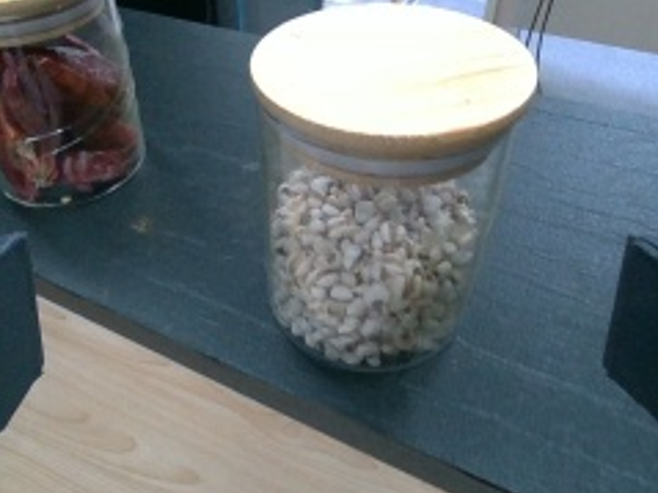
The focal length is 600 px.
* **point 323,188 z-depth:** 14 centimetres
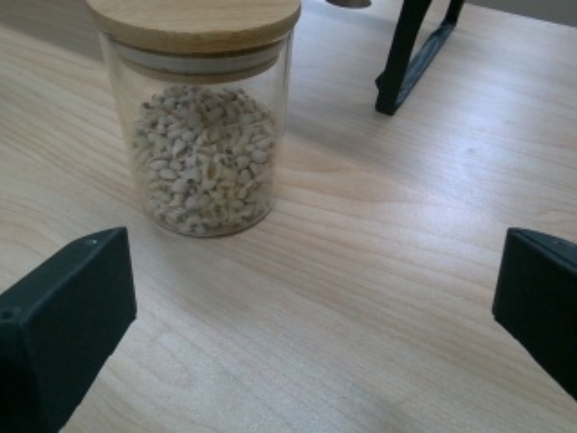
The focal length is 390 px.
* **point 449,224 z-depth:** 20 centimetres
